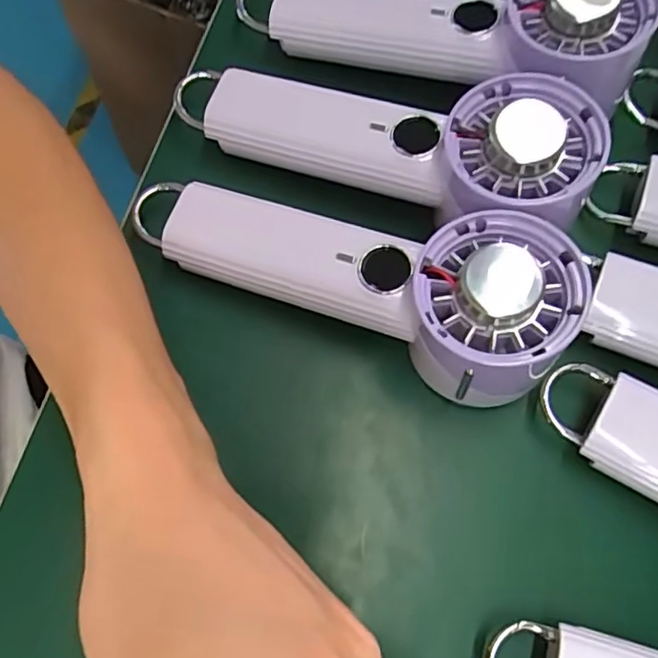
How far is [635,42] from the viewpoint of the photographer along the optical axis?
0.842 ft

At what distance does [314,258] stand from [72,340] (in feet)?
0.33

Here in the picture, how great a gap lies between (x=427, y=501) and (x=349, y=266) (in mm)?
108

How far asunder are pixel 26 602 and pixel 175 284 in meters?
0.15

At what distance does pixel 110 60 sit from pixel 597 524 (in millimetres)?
807

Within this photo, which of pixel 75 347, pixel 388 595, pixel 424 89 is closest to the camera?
pixel 75 347

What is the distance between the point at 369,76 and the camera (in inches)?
12.26

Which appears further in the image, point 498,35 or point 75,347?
point 498,35

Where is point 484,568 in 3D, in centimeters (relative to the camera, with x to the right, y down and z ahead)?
(6.6, 10.2, 25.4)

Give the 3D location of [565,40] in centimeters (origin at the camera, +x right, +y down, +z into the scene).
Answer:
(10.2, -12.4, 26.5)

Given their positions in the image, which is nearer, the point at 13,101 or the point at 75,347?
the point at 75,347

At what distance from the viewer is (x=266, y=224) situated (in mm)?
264

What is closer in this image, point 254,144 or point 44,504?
point 44,504

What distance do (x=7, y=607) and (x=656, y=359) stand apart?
0.30 meters

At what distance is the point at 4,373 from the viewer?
37.1 cm

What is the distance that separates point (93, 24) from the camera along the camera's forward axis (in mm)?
734

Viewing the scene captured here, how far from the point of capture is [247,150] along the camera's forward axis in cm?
28.5

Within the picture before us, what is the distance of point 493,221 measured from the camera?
233 millimetres

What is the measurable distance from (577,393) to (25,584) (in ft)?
0.86

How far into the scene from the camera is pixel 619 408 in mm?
245

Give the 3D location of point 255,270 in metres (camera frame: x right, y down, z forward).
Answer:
(-0.031, -0.025, 0.253)

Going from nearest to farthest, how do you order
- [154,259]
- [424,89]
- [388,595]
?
[388,595]
[154,259]
[424,89]

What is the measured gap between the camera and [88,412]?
18.6 centimetres
